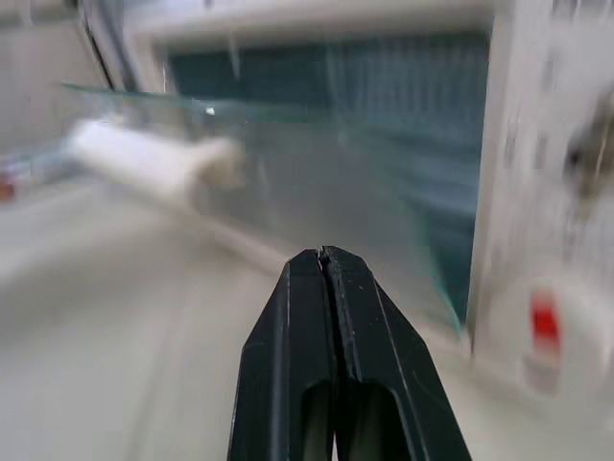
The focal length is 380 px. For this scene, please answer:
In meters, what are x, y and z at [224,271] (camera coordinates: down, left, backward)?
(0.037, 0.070, -0.340)

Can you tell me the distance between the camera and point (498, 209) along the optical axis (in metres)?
0.141

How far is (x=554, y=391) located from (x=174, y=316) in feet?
0.853

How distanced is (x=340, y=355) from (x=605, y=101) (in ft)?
0.337

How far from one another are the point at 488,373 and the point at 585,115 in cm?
13.2

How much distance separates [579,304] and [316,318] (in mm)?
116

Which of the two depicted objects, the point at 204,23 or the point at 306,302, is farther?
the point at 204,23

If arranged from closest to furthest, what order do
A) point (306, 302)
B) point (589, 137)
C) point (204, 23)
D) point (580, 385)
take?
point (306, 302) → point (589, 137) → point (580, 385) → point (204, 23)

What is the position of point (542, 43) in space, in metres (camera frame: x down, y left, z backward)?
(-0.053, -0.069, -0.106)

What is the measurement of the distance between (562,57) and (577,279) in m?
0.073

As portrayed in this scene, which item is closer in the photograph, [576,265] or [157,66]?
[576,265]

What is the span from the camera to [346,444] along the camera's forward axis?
64 mm

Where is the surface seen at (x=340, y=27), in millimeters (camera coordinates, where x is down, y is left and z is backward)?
(-99, -19, -183)

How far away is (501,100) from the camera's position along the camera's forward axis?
122mm

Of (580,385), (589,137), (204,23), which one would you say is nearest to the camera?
(589,137)

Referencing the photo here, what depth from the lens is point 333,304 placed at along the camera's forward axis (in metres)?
0.070

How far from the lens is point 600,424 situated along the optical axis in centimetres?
15.6

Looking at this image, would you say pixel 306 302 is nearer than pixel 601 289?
Yes

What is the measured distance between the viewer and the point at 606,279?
120 mm

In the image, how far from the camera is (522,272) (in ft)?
0.480

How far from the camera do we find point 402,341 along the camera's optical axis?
6.3 centimetres

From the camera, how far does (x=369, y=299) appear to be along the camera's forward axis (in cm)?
7.0

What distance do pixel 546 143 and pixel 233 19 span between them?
174 mm
